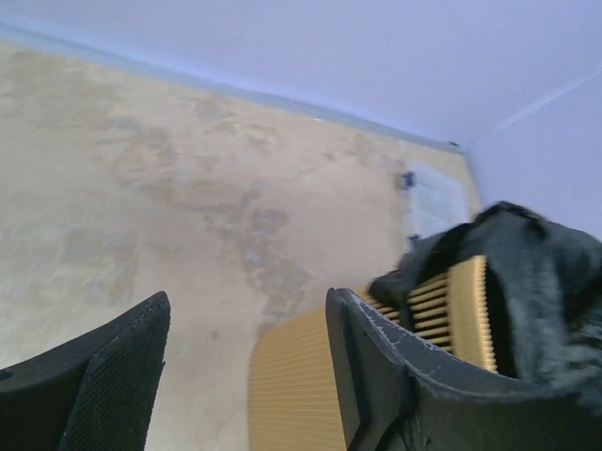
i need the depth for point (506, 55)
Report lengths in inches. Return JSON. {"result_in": 27.1}
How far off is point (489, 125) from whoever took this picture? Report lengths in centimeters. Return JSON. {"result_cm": 89.7}
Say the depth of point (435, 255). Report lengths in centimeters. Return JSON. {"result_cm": 24.7}
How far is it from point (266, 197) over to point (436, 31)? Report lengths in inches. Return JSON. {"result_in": 13.9}
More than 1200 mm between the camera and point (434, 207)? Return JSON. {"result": false}
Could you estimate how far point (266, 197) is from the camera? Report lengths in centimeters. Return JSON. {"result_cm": 54.9}
